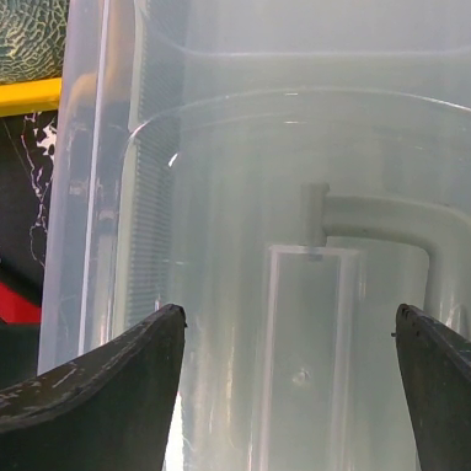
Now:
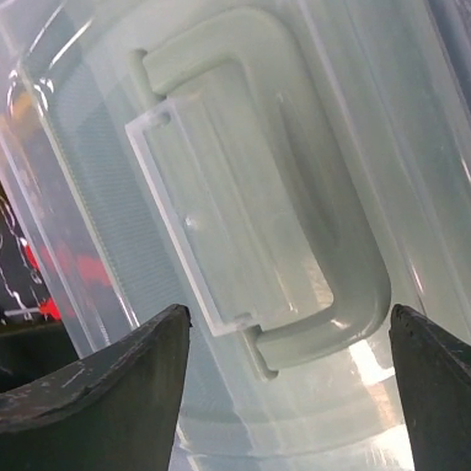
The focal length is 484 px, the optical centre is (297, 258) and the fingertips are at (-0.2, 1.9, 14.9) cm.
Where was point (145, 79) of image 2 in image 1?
[319, 213]
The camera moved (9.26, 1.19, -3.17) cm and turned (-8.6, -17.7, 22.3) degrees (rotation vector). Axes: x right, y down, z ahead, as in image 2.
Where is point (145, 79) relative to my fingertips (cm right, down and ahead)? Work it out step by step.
Match in image 1: (319, 213)
Lens distortion: small
Without the rotation = (319, 213) rotated by (8.6, 17.7, -22.3) degrees = (439, 98)
Shift in x = 439 - 145 = 294 px
Pixels from centre = 439 - 297 = 142 px
Depth = (focal length × move right - pixels from centre × move ahead) / shift = (484 × 9.26 - 142 × (-3.17)) / 294 = (4481.84 - (-450.14)) / 294 = 4931.98 / 294 = 16.8 cm
Right of the camera = (x - centre x) × depth / focal length = (145 - 297) × 16.8 / 484 = -5.3 cm
Down from the camera = (y - centre y) × depth / focal length = (79 - 258) × 16.8 / 484 = -6.2 cm
From the fingertips = (right, down, depth) - fingertips = (-5.3, -6.2, 16.8) - (-0.2, 1.9, 14.9) = (-5.1, -8.1, 1.9) cm
If I closed now, would that point be between the fingertips? no
